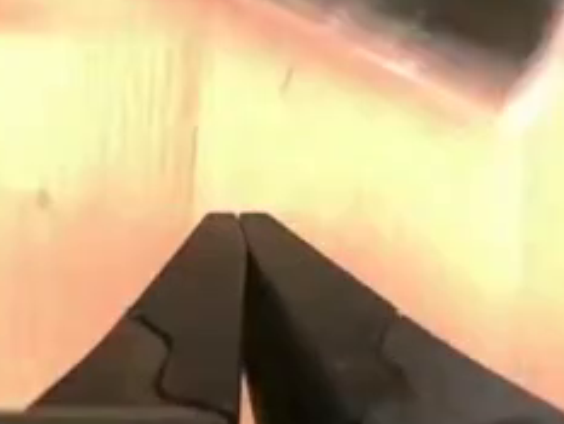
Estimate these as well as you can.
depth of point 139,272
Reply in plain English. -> From where the picture was taken, point 139,272 is about 4.8 inches away.
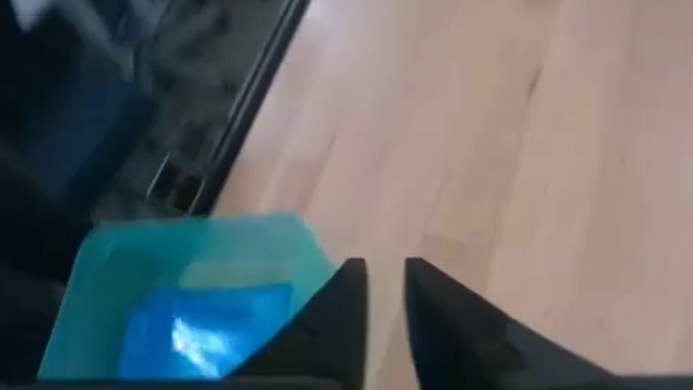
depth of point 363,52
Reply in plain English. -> From where the picture was taken, point 363,52 is about 15.8 inches away.
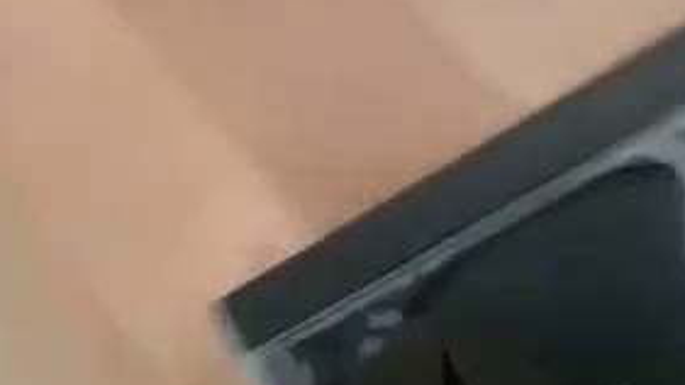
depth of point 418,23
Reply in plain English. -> From where the picture was taken, point 418,23 is about 6.4 inches away.
